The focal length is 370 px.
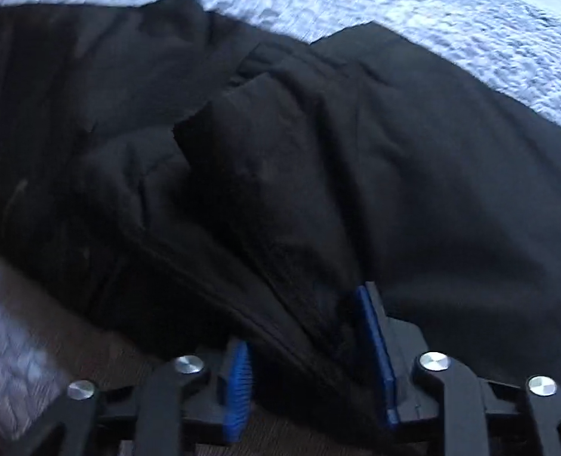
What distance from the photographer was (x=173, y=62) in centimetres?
23.5

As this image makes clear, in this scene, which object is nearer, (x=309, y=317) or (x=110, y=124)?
(x=309, y=317)

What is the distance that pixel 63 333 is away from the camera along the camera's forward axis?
0.19 metres

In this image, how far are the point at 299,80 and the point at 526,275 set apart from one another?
120mm

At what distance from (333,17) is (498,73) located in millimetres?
188

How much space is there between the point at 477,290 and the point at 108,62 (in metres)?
0.27

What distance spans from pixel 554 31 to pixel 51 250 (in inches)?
26.10

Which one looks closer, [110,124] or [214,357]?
[214,357]

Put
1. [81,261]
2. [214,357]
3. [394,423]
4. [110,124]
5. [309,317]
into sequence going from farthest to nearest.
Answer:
[110,124] → [81,261] → [309,317] → [214,357] → [394,423]

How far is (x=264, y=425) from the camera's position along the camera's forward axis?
168mm

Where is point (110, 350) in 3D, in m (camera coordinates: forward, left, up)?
(0.185, 0.097, -0.070)

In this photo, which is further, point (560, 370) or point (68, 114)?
point (68, 114)

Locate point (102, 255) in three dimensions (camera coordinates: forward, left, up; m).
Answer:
(0.165, 0.087, -0.014)

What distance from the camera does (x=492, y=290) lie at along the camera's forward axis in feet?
0.39

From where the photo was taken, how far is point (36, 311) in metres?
0.19

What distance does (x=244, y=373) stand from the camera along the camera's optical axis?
8.7 cm

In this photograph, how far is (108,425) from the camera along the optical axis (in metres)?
0.07

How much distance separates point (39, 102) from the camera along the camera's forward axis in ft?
0.71

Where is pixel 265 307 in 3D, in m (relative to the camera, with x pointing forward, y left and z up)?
(0.116, 0.005, -0.026)

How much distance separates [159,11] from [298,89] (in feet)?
0.70

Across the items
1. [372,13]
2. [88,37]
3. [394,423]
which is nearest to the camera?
[394,423]

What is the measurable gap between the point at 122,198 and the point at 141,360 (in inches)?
3.76

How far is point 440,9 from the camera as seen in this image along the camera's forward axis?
38.0 cm
